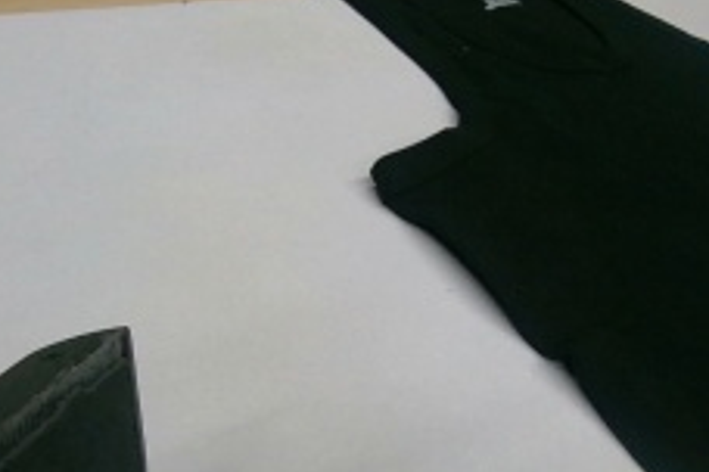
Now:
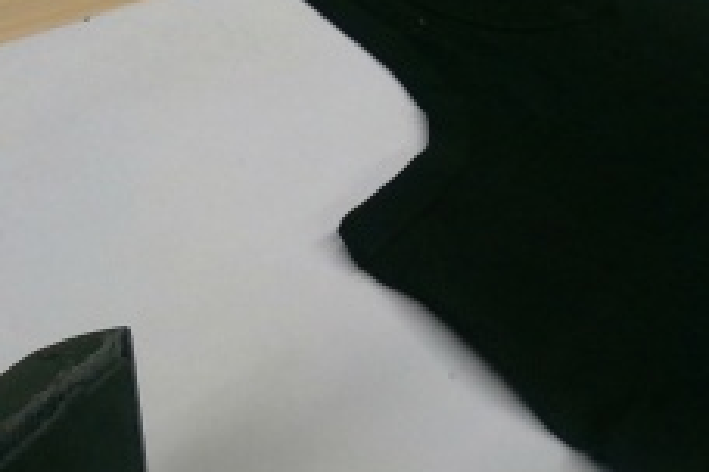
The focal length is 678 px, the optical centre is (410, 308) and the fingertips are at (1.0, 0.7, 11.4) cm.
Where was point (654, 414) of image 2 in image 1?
[618, 342]
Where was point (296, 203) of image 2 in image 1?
[337, 151]
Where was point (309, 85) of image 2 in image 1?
[362, 75]
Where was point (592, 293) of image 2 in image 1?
[578, 251]
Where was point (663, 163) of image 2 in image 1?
[655, 176]
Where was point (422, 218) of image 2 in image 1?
[442, 173]
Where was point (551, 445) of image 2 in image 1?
[525, 351]
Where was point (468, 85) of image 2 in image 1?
[496, 95]
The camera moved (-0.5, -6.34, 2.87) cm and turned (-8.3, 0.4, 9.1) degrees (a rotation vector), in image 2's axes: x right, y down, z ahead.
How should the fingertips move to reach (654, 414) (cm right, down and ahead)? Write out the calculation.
Same point in image 1: (618, 342)
Lens distortion: small
Corrected for the turn = (618, 342) rotated by (8.3, -0.4, -9.1) degrees = (609, 211)
Disparity in y = 211 - 414 = -203 px
Pixels from centre = 211 - 308 = -97 px
Depth = (focal length * move down - pixels from centre * move ahead) / disparity = (678 * (-6.34) - (-97) * 2.87) / (-203) = (-4298.52 - (-278.39)) / (-203) = -4020.13 / (-203) = 19.8 cm
Right of the camera = (x - centre x) * depth / focal length = (654 - 410) * 19.8 / 678 = 7.1 cm
Down from the camera = (y - centre y) * depth / focal length = (414 - 308) * 19.8 / 678 = 3.1 cm
Offset = (right, down, depth) - fingertips = (7.1, 3.1, 19.8) - (1.0, 0.7, 11.4) = (6.1, 2.4, 8.4) cm
Would closing now pinch that exact spot? no
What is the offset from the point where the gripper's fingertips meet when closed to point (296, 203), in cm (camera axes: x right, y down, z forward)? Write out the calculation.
Same point in image 1: (337, 151)
Lens distortion: small
Corrected for the turn = (337, 151) rotated by (8.3, -0.4, -9.1) degrees = (296, 58)
Disparity in y = 58 - 203 = -145 px
Pixels from centre = 58 - 308 = -250 px
Depth = (focal length * move down - pixels from centre * move ahead) / disparity = (678 * (-6.34) - (-250) * 2.87) / (-145) = (-4298.52 - (-717.5)) / (-145) = -3581.02 / (-145) = 24.7 cm
Right of the camera = (x - centre x) * depth / focal length = (296 - 410) * 24.7 / 678 = -4.2 cm
Down from the camera = (y - centre y) * depth / focal length = (203 - 308) * 24.7 / 678 = -3.8 cm
Offset = (right, down, depth) - fingertips = (-4.2, -3.8, 24.7) - (1.0, 0.7, 11.4) = (-5.2, -4.5, 13.3) cm
Would closing now pinch that exact spot? no
